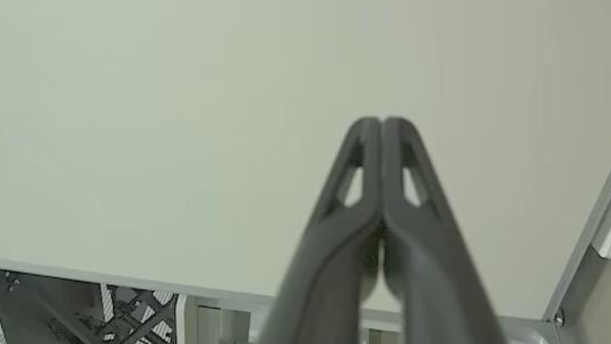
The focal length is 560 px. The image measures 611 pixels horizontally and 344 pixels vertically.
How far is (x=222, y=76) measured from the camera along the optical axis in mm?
779

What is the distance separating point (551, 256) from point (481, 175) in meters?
0.22

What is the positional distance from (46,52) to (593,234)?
0.87m

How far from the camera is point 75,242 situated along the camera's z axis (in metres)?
1.00

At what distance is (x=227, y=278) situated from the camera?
101.8 centimetres

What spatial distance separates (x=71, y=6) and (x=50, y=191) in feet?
1.07

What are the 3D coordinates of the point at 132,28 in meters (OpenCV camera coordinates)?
(-0.227, -0.191, 0.751)

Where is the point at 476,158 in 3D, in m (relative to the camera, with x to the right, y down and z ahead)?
(0.259, -0.019, 0.815)

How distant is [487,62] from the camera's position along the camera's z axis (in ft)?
2.36

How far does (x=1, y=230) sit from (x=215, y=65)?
0.50 meters

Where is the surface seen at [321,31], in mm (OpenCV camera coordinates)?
(21, -187, 721)

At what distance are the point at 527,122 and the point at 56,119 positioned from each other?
686 mm

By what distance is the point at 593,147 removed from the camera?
2.557 ft

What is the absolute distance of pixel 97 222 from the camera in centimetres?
96.6

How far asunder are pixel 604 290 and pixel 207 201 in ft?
2.29

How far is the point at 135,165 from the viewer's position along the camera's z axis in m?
0.89

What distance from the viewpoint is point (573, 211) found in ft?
2.80

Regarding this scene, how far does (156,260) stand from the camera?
100.7 cm
